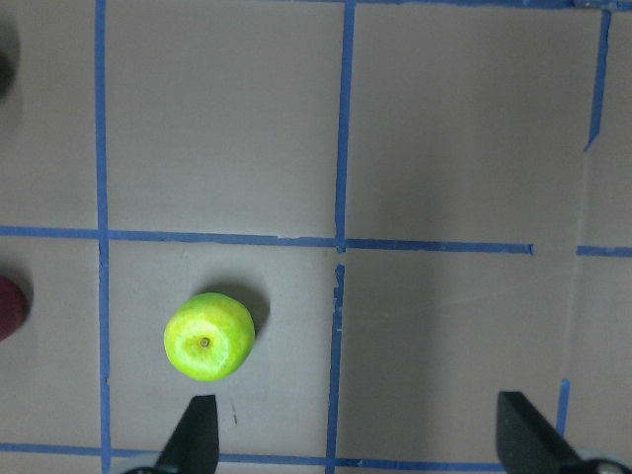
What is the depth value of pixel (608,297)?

47.1cm.

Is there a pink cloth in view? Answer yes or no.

No.

